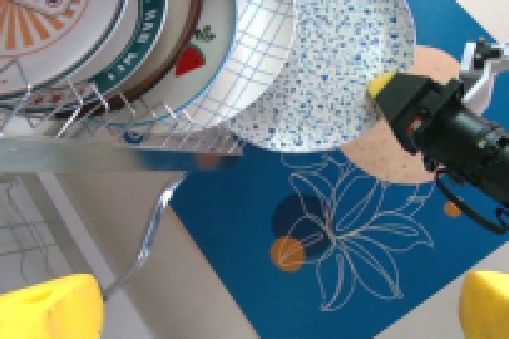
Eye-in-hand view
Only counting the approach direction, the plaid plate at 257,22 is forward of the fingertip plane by 37.9 cm.
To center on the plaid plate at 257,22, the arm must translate left.
